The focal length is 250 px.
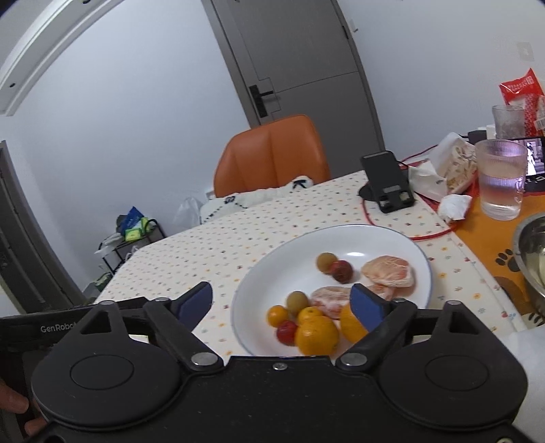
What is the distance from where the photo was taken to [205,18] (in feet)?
4.242

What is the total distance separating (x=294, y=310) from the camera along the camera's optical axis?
9.84 inches

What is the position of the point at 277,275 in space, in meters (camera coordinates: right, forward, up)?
(-0.003, 0.316, -0.063)

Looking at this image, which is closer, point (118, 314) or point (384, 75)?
point (118, 314)

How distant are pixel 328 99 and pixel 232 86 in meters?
0.671

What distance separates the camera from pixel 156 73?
4.772 feet

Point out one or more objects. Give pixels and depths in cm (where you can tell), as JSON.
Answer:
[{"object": "red fruit", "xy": [341, 270], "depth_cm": 27.3}, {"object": "steel bowl", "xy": [531, 252]}, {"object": "white plate", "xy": [272, 272], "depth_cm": 31.5}, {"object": "black phone stand", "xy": [388, 184], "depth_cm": 40.2}]

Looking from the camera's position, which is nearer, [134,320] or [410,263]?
[134,320]

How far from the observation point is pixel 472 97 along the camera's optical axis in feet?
2.024

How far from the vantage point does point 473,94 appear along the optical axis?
0.602 metres

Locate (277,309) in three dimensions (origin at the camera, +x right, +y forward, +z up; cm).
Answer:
(-0.4, 25.4, -8.7)

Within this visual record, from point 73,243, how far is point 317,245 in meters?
2.839

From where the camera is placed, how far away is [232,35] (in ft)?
4.479

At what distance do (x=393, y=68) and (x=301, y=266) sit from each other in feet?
4.321

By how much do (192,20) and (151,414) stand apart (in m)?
2.041

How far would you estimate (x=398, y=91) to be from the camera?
1161 mm

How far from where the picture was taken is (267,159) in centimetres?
92.1

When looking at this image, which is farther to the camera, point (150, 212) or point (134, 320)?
point (150, 212)
